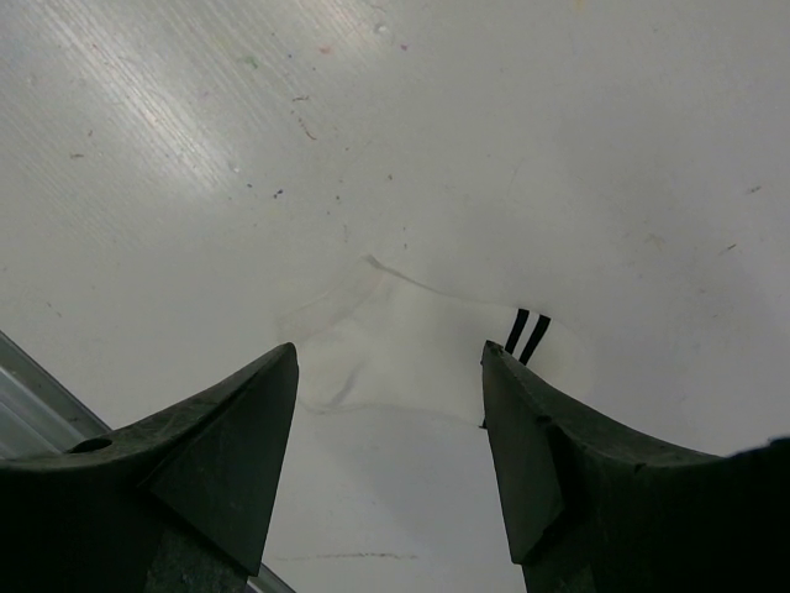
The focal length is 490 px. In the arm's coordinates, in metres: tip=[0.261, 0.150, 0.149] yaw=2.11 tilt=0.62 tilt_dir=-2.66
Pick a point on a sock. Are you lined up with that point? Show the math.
Sock: at (383, 340)
Where the gripper would land if lowered straight down: (387, 265)
Offset right in the image ≈ -0.002 m
Offset up in the image ≈ -0.046 m
Image right, in the arm's axes = (cos(yaw), sin(yaw)) = (cos(2.11), sin(2.11)) = (-0.513, 0.858)
Image up, in the arm's axes = (-sin(yaw), cos(yaw)) = (-0.858, -0.513)
Move = offset right × image right + offset up × image up = -0.002 × (-0.513, 0.858) + (-0.046) × (-0.858, -0.513) = (0.040, 0.022) m
New position = tip + move = (0.261, 0.150) + (0.040, 0.022) = (0.301, 0.172) m
Distance to move = √(0.040² + 0.022²) = 0.046 m
Lined up (within 0.02 m)? 0.046 ≥ 0.02, so no
